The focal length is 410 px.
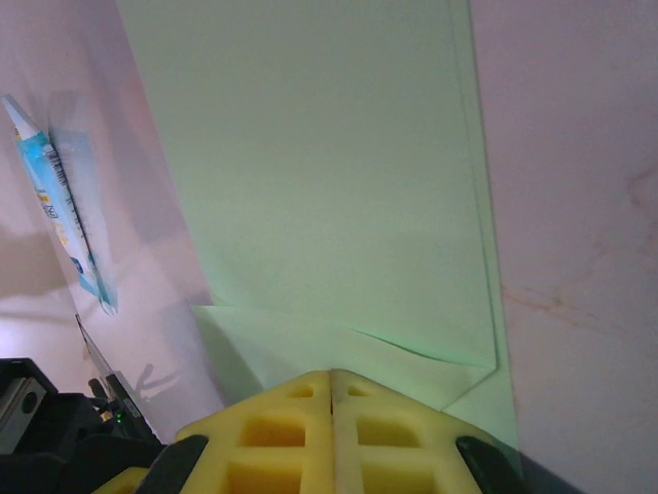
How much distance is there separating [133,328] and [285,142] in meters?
0.260

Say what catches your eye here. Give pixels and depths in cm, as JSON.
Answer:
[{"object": "blue-and-white packet", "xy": [56, 206], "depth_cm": 29.4}, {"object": "table", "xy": [587, 206], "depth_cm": 4.3}]

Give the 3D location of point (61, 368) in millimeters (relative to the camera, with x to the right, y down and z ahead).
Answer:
(-436, 200, 657)

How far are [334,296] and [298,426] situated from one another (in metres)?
0.026

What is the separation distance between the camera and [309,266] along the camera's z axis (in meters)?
0.087

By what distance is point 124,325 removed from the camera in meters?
0.314

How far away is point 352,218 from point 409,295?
0.055 feet

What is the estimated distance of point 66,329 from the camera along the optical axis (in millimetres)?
653

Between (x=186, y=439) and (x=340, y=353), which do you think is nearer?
(x=186, y=439)

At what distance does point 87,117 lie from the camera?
19.6cm

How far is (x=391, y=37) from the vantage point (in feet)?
0.179

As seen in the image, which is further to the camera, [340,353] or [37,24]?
[37,24]

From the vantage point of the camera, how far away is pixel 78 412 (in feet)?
0.449

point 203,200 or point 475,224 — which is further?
point 203,200

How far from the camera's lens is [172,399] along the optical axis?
264mm

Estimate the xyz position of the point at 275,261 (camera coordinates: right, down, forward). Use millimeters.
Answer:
(-13, 4, 99)

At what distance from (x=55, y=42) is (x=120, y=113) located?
87 mm

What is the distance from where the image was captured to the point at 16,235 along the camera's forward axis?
1.936 ft
